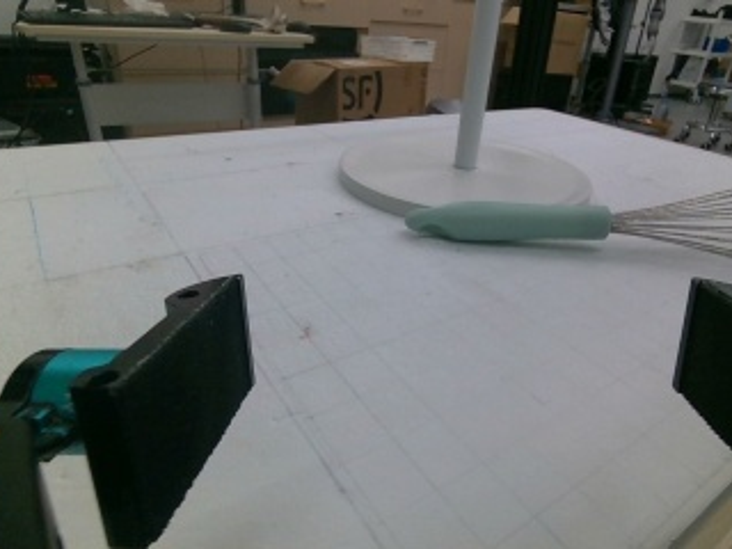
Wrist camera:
Input: camera to the surface at (513, 422) distance pls
(a) 182 mm (b) 430 mm (c) 661 mm (d) 280 mm
Output: (a) 182 mm
Input: hey which is further back, the surface at (348, 403) or the whisk @ (639, 218)
(a) the surface at (348, 403) (b) the whisk @ (639, 218)
Output: (b) the whisk @ (639, 218)
Input: Would you say the surface at (69, 522) or the surface at (92, 444) is farther from the camera?
(a) the surface at (92, 444) (b) the surface at (69, 522)
Output: (b) the surface at (69, 522)
Input: is the surface at (293, 40) closer than 910 mm to the camera
(a) Yes (b) No
Output: (b) No
Input: Estimate, in the real 3D scene, the distance from the surface at (293, 40) to the surface at (92, 444).
(a) 3932 mm (b) 818 mm (c) 1793 mm
Output: (c) 1793 mm
Input: Say the depth of the surface at (442, 513).
(a) 149 mm (b) 90 mm (c) 413 mm (d) 248 mm
Output: (a) 149 mm
